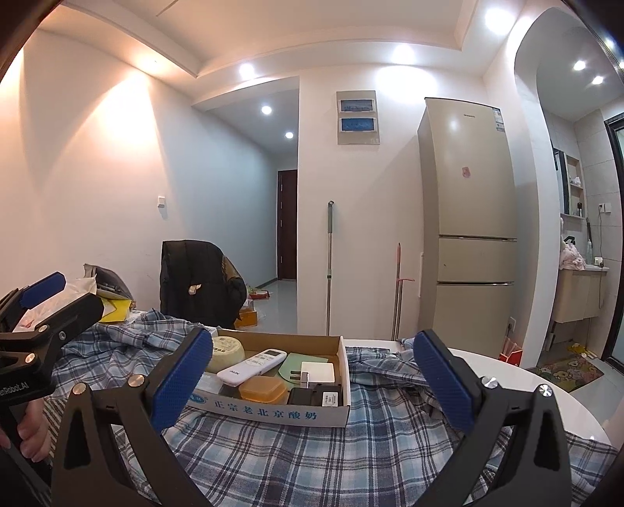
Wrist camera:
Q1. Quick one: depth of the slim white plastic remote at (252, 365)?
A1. About 32.6 centimetres from the camera.

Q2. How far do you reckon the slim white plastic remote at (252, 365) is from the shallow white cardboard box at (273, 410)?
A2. About 10.2 centimetres.

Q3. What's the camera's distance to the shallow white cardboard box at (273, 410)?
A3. About 23.5 centimetres from the camera.

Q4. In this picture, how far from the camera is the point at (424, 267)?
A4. I'd say 152.0 centimetres.

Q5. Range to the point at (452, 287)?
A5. Close to 113.8 centimetres.

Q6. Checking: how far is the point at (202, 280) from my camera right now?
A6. 150.3 centimetres from the camera.

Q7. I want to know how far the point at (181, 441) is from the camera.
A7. Around 18.4 centimetres.

